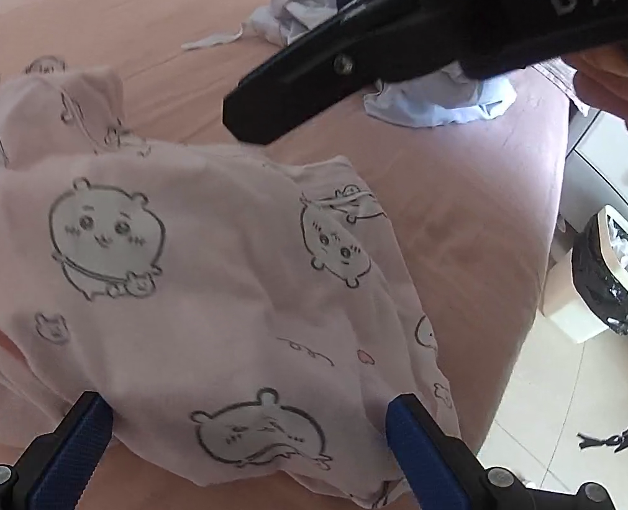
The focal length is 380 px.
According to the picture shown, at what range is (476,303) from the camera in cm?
22.6

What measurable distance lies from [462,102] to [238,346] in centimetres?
22.7

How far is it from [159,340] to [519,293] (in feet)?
0.757

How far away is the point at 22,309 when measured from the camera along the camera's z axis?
0.092 metres

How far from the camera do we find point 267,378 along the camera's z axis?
10.7cm

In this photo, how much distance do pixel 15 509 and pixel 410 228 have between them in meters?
0.239

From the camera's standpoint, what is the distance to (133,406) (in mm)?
97

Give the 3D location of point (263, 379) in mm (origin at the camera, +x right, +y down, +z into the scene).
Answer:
(-14, 36, 107)

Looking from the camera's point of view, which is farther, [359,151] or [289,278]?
[359,151]

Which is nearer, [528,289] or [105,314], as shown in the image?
[105,314]

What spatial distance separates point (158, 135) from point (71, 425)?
227mm

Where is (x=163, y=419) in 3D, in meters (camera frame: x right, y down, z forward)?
(-0.044, 0.049, 0.100)

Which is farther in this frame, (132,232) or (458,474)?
(132,232)

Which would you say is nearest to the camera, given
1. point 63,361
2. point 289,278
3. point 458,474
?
point 458,474

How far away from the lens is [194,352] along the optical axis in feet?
0.347

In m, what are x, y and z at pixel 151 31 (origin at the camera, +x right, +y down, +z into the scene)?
(-0.168, -0.257, 0.351)

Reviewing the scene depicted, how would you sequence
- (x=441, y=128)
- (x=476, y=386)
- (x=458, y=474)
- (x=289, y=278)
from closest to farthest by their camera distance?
(x=458, y=474) → (x=289, y=278) → (x=476, y=386) → (x=441, y=128)

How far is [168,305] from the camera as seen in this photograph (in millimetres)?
109

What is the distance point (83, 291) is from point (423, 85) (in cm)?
24.5

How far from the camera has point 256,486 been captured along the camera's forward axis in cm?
14.9

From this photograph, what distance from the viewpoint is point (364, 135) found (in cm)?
28.9

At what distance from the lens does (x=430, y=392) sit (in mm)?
164

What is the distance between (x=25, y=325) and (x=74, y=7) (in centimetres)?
53.9
